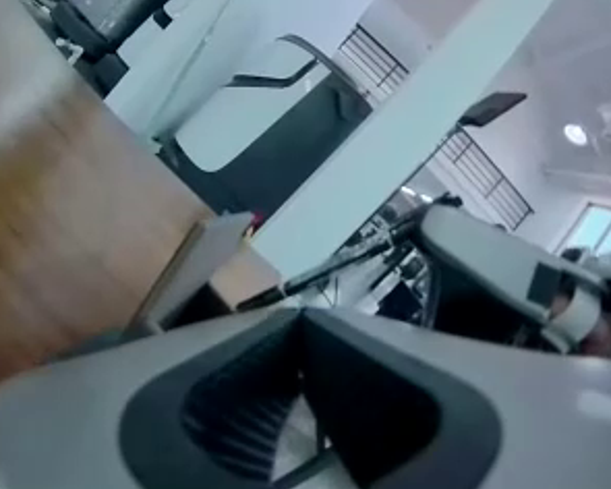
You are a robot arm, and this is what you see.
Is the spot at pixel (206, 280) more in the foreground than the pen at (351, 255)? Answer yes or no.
No.
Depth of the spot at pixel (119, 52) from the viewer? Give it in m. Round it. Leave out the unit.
1.58
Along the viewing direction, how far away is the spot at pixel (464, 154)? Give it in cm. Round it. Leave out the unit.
651
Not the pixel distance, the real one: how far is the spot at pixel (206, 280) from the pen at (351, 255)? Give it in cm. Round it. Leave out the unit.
11
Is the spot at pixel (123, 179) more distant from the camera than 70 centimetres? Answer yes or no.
No.
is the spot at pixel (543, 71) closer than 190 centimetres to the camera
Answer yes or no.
No.
